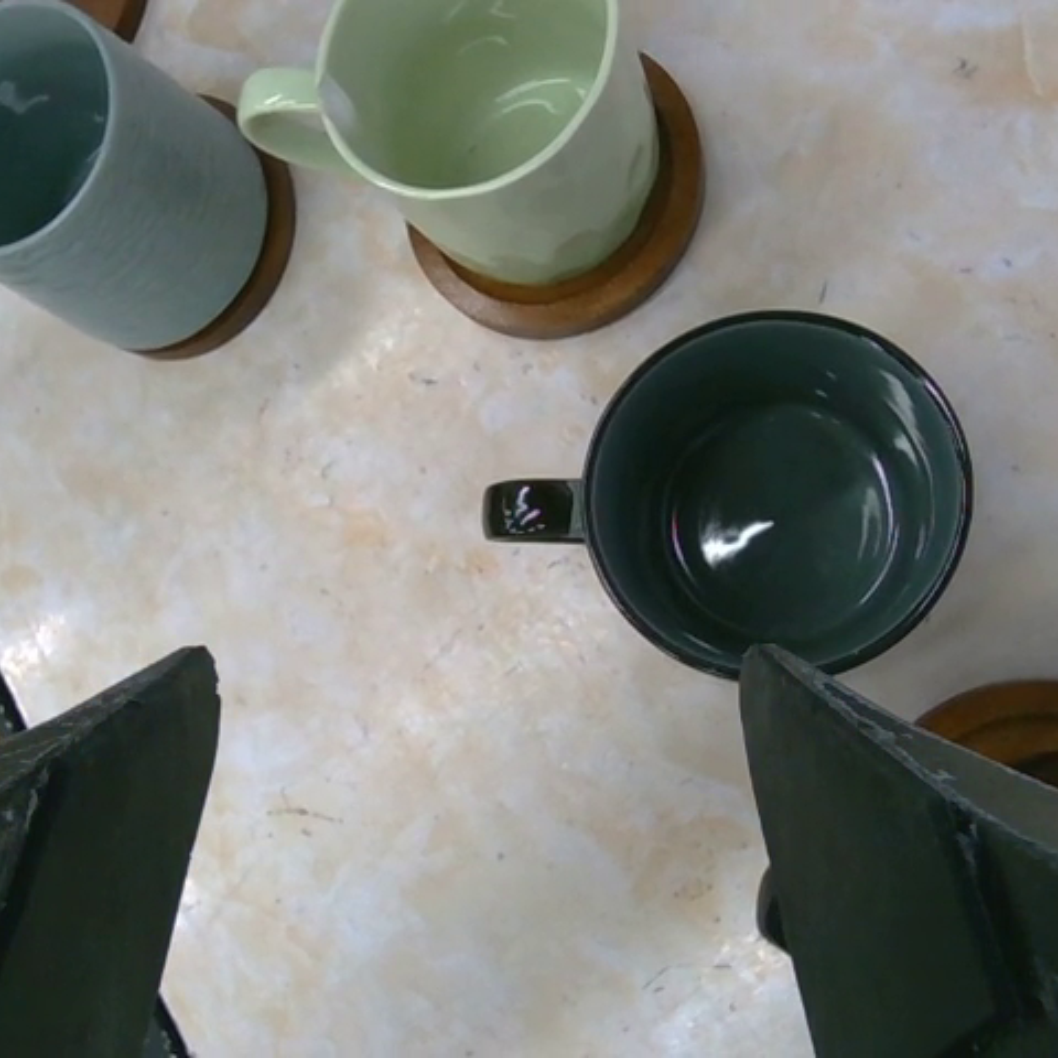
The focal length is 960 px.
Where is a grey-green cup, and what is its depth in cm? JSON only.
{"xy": [102, 221], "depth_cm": 30.5}
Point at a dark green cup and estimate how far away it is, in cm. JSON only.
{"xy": [765, 505], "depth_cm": 30.7}
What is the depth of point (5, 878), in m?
0.082
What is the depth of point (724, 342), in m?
0.238
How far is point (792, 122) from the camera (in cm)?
32.5
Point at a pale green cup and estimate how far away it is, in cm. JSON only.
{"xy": [466, 100], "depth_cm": 33.2}
